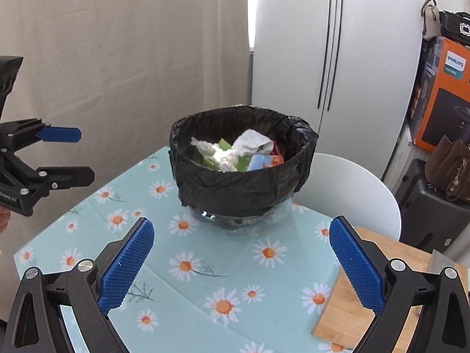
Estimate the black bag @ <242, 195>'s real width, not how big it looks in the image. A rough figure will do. around 23 cm
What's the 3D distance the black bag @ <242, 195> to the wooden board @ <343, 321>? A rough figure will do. around 27 cm
